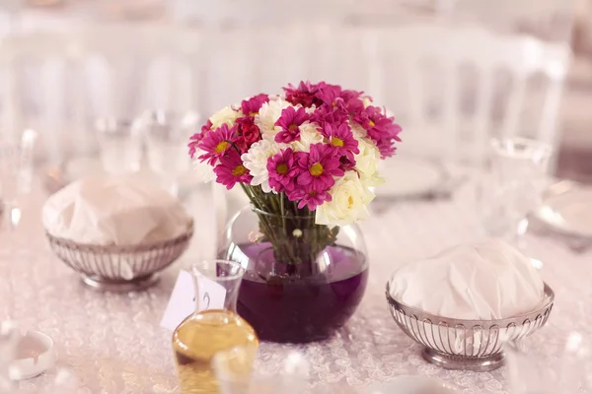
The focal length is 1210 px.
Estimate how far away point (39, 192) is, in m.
1.85
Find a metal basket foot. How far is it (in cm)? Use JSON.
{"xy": [463, 361], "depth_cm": 131.4}
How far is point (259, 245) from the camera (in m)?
1.33
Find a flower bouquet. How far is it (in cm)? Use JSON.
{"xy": [300, 168], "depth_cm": 123.0}
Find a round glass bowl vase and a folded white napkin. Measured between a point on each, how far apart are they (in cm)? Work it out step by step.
Round glass bowl vase: pixel (295, 274), depth ≈ 131.3 cm
Folded white napkin: pixel (471, 283), depth ≈ 129.0 cm
Offset across the image ≈ 18.7 cm
Depth offset = 131.3 − 129.0 = 2.3 cm
Straight-line distance = √(offset across the image² + depth offset²) = √(18.7² + 2.3²) = 18.8 cm
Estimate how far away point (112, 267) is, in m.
1.45
